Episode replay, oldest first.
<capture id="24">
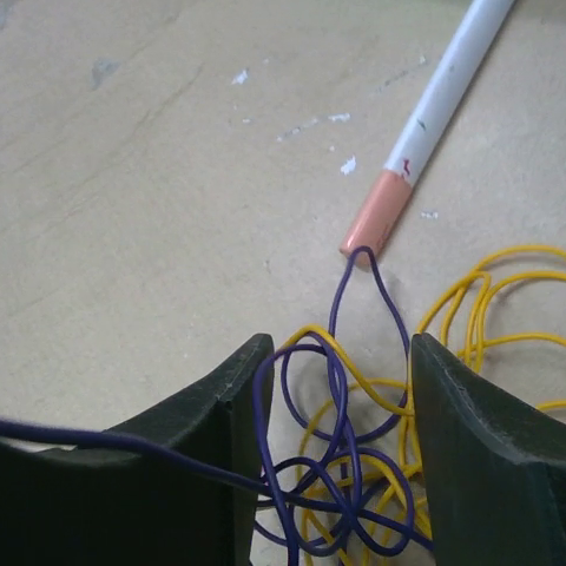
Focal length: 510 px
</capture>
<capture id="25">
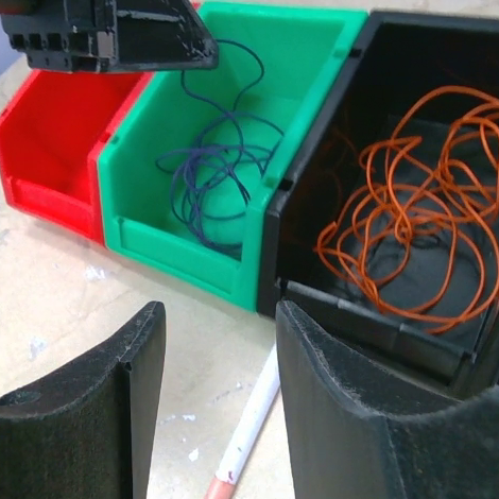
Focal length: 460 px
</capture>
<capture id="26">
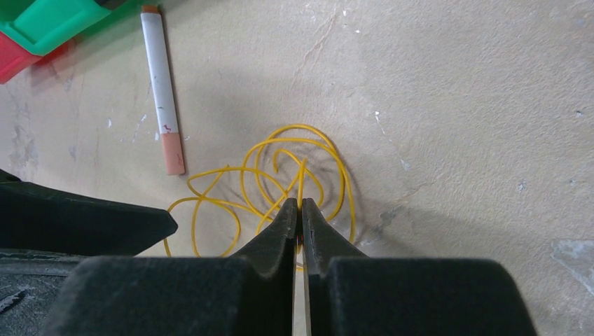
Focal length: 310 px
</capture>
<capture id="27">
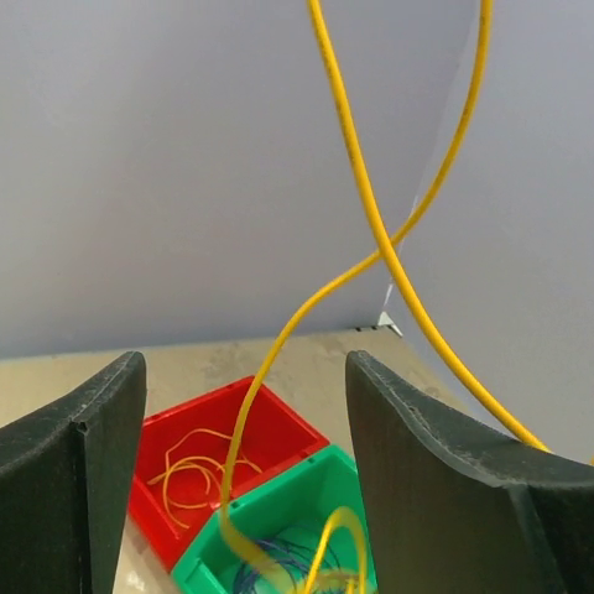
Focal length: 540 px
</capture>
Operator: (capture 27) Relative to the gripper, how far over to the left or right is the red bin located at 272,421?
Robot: 2.5 centimeters right.
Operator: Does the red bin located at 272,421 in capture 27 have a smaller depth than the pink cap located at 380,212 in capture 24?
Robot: No.
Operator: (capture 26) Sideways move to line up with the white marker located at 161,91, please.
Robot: 9.9 centimeters left.
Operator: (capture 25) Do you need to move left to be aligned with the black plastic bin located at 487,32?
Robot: No.
